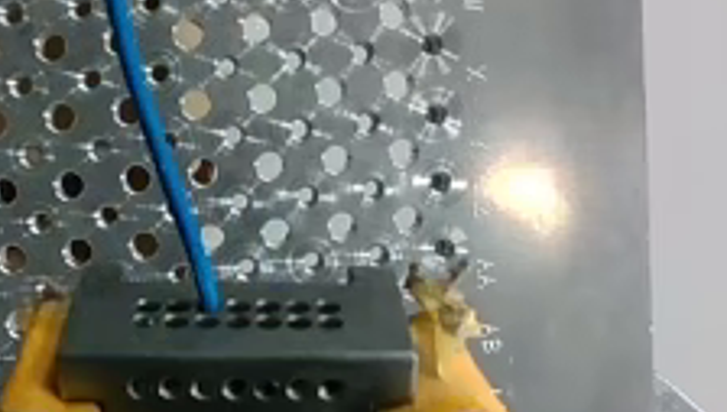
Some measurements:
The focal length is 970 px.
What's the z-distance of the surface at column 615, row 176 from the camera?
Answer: Roughly 31.7 centimeters.
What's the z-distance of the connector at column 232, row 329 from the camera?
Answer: Roughly 12.3 centimeters.
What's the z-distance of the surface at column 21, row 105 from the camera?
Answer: Roughly 28.8 centimeters.
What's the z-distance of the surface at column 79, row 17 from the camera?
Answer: Roughly 28.9 centimeters.
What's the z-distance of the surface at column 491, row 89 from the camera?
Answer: Roughly 31.0 centimeters.
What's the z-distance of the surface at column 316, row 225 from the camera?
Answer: Roughly 30.5 centimeters.
